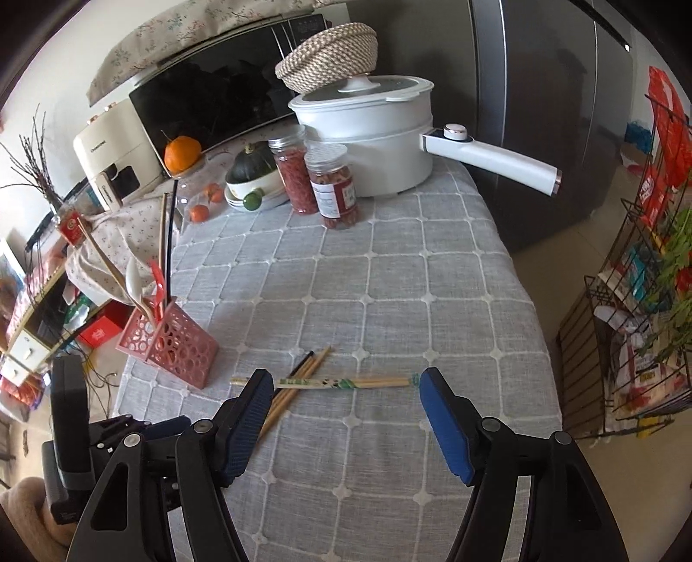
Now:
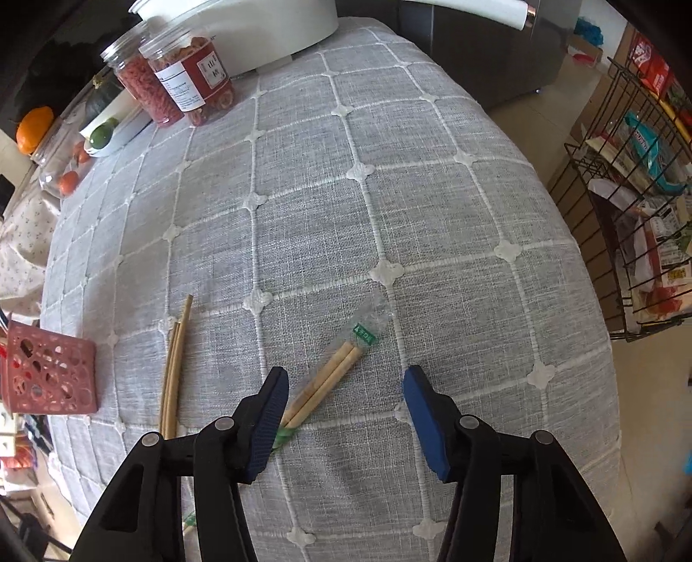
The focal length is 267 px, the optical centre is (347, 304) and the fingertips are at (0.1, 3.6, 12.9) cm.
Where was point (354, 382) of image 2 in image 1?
[402, 404]
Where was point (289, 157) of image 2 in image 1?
[391, 278]
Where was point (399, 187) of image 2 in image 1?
[447, 311]
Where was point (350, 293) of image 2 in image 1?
[411, 361]
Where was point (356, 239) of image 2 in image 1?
[419, 335]
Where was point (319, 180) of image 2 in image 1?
[406, 298]
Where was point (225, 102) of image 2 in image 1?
[351, 219]
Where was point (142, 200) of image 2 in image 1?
[282, 267]
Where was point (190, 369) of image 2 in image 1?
[312, 380]
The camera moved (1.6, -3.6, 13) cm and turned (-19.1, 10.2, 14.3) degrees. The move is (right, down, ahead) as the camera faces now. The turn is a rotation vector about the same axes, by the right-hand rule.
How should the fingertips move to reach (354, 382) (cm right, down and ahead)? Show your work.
Same point in image 1: (402, 404)
Lens distortion: too large to triangulate
Depth ≈ 12.5 cm
Right of the camera ≈ 0.3 cm
Down from the camera ≈ 3.8 cm
From the fingertips = (right, down, depth) − fingertips = (0.3, 3.8, 12.5) − (0.1, 3.6, 12.9) = (0.2, 0.2, -0.4) cm
Between the fingers? yes
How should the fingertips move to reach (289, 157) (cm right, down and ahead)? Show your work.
Same point in image 1: (391, 278)
Lens distortion: too large to triangulate
Depth ≈ 16.2 cm
Right of the camera ≈ -4.0 cm
Down from the camera ≈ -10.2 cm
From the fingertips = (right, down, depth) − fingertips = (-4.0, -10.2, 16.2) − (0.1, 3.6, 12.9) = (-4.1, -13.8, 3.3) cm
Between the fingers? no
